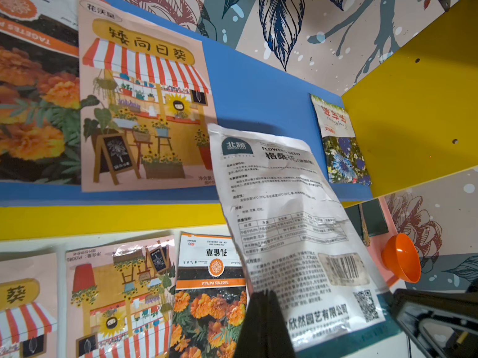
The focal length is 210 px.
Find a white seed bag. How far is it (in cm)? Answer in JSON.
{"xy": [299, 245], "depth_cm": 12.7}
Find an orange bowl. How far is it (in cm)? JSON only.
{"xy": [400, 258], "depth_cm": 55.0}
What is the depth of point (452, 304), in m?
0.12
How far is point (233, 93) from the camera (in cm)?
25.1
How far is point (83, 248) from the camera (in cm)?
24.2
